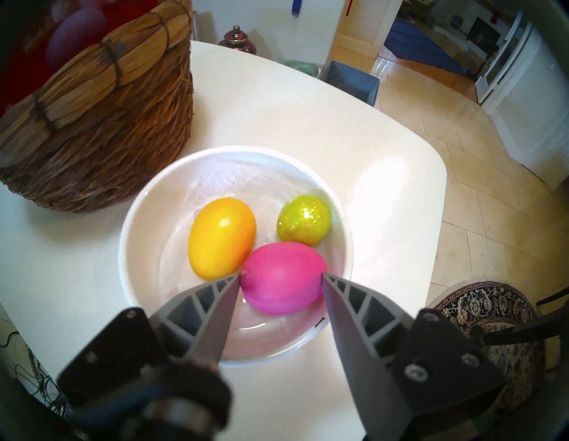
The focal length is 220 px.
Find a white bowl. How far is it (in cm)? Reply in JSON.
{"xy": [147, 215], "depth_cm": 13.5}
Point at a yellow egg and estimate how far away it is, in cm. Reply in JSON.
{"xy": [221, 238], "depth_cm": 12.6}
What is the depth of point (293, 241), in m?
0.14
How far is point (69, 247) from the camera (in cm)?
15.5
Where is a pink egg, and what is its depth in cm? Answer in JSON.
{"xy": [283, 277], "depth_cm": 11.4}
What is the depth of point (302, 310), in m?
0.13
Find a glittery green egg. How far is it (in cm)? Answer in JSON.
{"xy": [303, 220], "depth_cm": 13.8}
